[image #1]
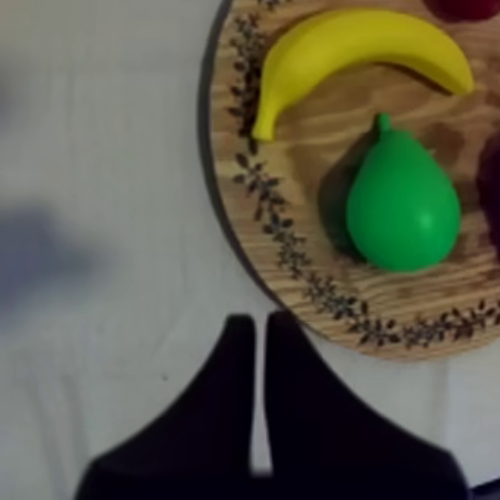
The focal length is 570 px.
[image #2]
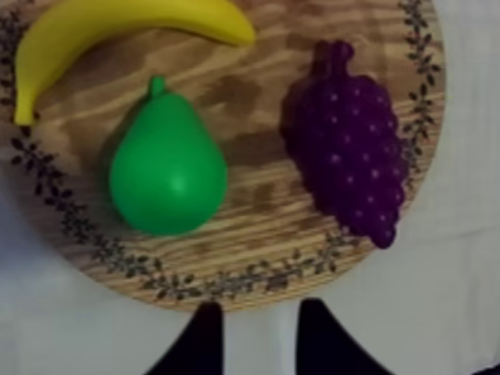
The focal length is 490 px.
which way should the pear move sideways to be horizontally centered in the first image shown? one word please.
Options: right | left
left
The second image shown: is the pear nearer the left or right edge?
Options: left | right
left
